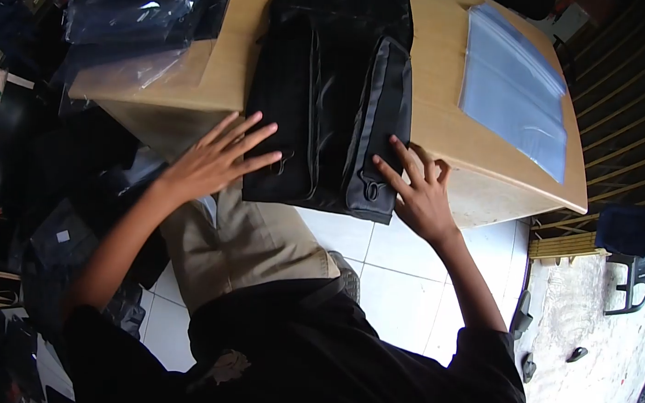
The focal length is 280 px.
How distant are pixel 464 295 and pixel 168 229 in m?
0.647

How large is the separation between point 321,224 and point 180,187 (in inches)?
34.74

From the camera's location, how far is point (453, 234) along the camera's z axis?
0.415 metres

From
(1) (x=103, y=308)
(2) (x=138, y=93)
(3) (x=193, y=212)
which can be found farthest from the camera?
(3) (x=193, y=212)

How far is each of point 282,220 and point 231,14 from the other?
0.413 m

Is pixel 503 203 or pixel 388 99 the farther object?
pixel 503 203

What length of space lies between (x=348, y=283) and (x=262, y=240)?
0.240m

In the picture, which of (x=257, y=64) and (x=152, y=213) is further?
(x=257, y=64)

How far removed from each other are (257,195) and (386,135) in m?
0.212

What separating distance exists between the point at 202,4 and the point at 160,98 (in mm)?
203

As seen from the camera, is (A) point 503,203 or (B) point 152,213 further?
(A) point 503,203

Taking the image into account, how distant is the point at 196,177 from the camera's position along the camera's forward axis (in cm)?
36.6

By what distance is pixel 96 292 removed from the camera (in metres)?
0.285

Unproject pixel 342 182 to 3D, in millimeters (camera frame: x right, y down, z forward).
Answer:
(28, -26, 388)

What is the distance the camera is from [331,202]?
43.9 cm

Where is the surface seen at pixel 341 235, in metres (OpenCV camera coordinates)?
(0.082, 0.141, 1.188)

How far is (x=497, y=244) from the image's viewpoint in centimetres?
125.2

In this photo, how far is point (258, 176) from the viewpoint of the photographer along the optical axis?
0.400m

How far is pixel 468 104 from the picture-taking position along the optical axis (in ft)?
1.513

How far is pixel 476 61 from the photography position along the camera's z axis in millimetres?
479

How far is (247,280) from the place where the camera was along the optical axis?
18.81 inches

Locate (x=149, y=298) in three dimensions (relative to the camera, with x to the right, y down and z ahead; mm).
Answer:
(-761, 444, 1041)

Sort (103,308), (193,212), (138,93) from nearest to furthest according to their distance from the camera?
(103,308) → (138,93) → (193,212)
